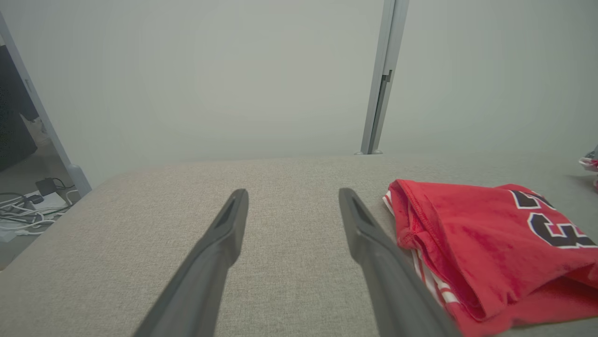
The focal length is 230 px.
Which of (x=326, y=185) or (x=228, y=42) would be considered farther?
(x=228, y=42)

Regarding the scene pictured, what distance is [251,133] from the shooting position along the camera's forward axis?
29.48 inches

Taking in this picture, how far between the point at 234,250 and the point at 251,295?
16.1 centimetres

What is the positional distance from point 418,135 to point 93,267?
90.9 cm

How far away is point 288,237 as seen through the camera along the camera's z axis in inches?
10.90

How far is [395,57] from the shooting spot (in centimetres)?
68.1

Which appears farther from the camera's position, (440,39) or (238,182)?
(440,39)

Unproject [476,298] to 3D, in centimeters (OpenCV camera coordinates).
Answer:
(14.8, 10.1, 18.3)

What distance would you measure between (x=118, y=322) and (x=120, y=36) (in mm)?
711

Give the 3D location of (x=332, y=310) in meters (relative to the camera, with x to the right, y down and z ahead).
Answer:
(0.030, 0.121, 0.205)

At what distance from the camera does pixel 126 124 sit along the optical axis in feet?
2.27

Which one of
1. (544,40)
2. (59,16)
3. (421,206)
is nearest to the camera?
(421,206)

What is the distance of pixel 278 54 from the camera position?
0.64m

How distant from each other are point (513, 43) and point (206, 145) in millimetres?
1035

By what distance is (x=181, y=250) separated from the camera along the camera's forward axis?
0.26 meters

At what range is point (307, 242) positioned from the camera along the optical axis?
0.887ft

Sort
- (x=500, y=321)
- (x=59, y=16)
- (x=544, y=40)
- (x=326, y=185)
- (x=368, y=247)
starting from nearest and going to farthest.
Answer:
(x=368, y=247)
(x=500, y=321)
(x=326, y=185)
(x=59, y=16)
(x=544, y=40)

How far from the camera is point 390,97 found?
2.427ft

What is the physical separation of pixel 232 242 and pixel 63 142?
97.9cm

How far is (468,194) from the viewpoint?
10.44 inches

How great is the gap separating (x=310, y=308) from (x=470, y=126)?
91.0cm

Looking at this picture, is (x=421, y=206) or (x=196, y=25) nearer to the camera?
(x=421, y=206)

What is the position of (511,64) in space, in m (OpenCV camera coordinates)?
(0.692, -0.372, 0.704)
